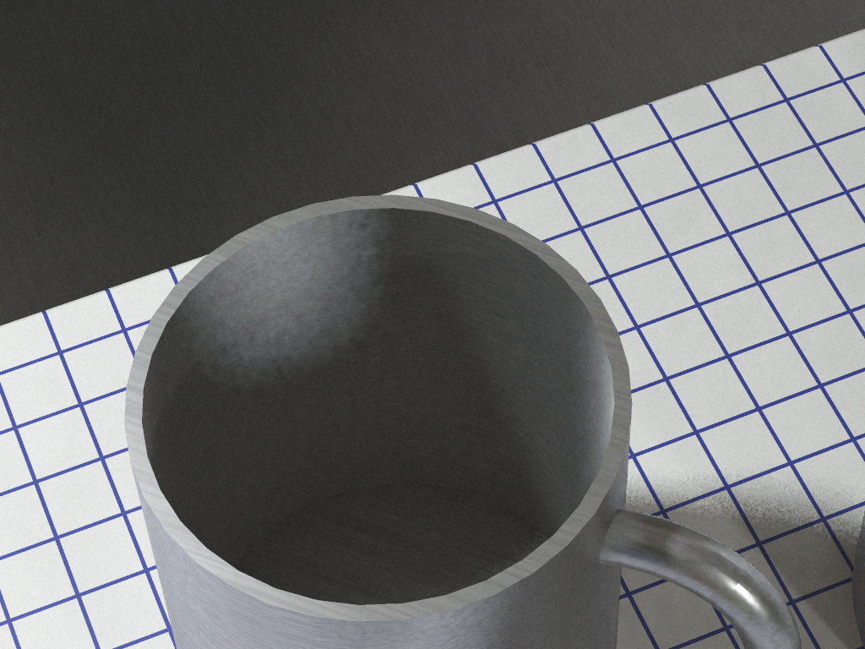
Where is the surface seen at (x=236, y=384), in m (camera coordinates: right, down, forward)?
(-0.037, 0.011, 0.472)

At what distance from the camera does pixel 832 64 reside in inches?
23.35

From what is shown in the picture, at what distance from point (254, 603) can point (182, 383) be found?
61 mm

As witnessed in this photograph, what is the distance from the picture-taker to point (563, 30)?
155.0cm

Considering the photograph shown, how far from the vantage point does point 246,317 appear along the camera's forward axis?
45.9 cm

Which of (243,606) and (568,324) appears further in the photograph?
(568,324)

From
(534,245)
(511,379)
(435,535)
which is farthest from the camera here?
(435,535)

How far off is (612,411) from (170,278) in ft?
0.54

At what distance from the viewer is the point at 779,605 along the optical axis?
0.42 metres

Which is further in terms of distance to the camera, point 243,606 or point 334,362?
point 334,362

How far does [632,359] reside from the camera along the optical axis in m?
0.55

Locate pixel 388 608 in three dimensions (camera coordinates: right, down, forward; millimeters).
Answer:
(-7, 46, 401)

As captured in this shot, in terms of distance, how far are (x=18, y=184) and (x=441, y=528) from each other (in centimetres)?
101.4

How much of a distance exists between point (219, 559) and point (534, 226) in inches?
7.18

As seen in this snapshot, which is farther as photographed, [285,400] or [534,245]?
[285,400]

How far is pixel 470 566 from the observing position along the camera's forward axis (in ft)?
1.69

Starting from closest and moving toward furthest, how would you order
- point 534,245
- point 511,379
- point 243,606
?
point 243,606, point 534,245, point 511,379

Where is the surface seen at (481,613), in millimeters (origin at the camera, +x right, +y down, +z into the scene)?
(8, 47, 405)

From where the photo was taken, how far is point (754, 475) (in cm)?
52.9

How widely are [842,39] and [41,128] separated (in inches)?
38.63

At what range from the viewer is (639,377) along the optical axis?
0.54m

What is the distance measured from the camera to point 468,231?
1.468 feet

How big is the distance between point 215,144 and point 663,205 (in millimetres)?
957
